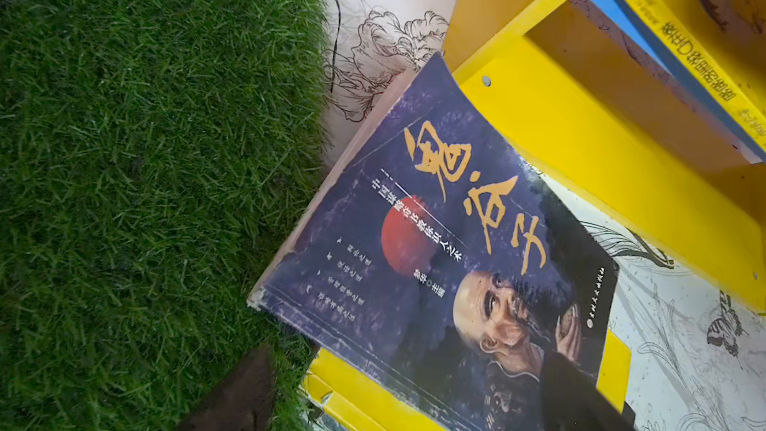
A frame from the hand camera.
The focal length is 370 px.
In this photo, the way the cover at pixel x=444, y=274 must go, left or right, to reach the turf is left.
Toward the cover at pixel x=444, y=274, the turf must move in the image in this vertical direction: down.
